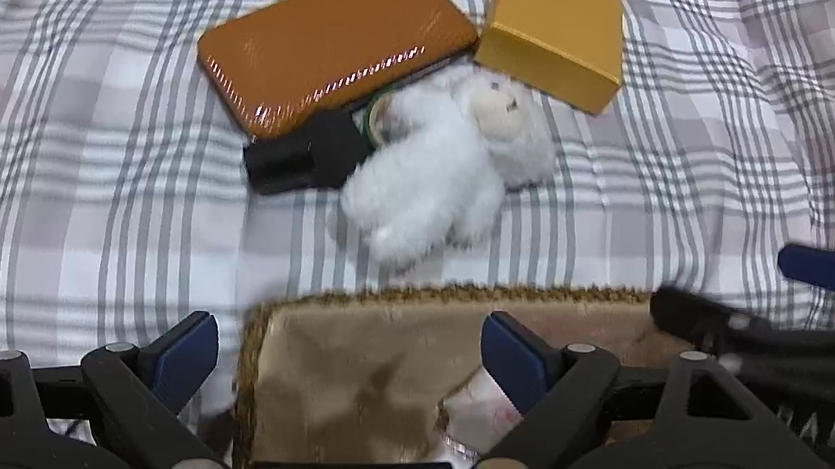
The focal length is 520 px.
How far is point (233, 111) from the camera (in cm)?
25.0
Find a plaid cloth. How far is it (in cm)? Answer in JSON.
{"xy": [41, 169], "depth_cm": 23.4}
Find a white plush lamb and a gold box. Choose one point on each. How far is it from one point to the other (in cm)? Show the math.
White plush lamb: at (468, 131), depth: about 22.3 cm
Gold box: at (552, 32), depth: about 26.9 cm
Offset in the image plane: about 9.2 cm
Depth offset = 26.9 - 22.3 = 4.6 cm
Total distance = sqrt(offset in the image plane^2 + depth offset^2) = sqrt(9.2^2 + 4.6^2) = 10.3 cm
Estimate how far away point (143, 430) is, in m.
0.07
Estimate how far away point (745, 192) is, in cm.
27.2
